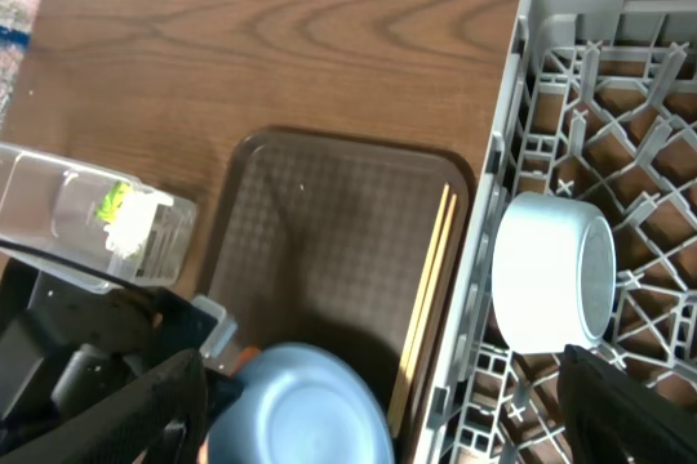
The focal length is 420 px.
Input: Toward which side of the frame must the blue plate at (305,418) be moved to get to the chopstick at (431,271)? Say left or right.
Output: right
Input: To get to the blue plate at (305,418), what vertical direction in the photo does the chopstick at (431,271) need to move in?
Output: down
